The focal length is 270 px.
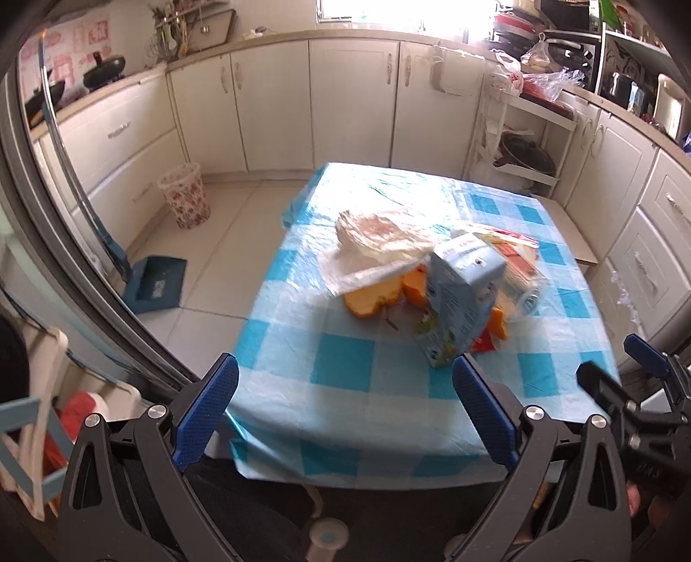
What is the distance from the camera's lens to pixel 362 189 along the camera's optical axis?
456mm

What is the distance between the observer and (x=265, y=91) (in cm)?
93.5

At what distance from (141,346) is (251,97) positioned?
1113mm

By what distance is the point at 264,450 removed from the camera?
189mm

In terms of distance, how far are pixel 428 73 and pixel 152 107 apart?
125.8 centimetres

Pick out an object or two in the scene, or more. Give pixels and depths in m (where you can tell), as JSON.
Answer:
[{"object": "white plastic bag", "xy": [380, 238]}, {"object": "patterned waste basket", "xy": [183, 201], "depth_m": 0.970}, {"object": "blue dustpan", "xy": [153, 283], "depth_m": 0.844}, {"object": "light blue milk carton", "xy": [458, 303], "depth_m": 0.188}, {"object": "blue-checked cloth", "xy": [345, 389], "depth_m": 0.228}]

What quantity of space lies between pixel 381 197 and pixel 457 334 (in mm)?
307

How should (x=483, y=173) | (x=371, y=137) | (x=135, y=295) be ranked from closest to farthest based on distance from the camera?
(x=135, y=295)
(x=483, y=173)
(x=371, y=137)

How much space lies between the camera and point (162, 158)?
3.263 feet

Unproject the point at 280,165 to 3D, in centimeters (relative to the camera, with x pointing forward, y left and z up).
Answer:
(123.9, 32.4, 58.7)

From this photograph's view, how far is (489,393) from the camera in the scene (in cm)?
7.8

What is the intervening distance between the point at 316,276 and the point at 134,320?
0.384 meters

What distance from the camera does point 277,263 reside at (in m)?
0.333

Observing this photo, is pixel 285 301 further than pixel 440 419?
Yes

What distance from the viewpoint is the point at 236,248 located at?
99.0 centimetres

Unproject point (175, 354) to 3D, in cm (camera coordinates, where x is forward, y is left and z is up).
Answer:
(68.5, 51.9, -22.7)

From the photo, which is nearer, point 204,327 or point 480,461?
point 480,461

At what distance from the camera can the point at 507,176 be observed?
90.3 cm
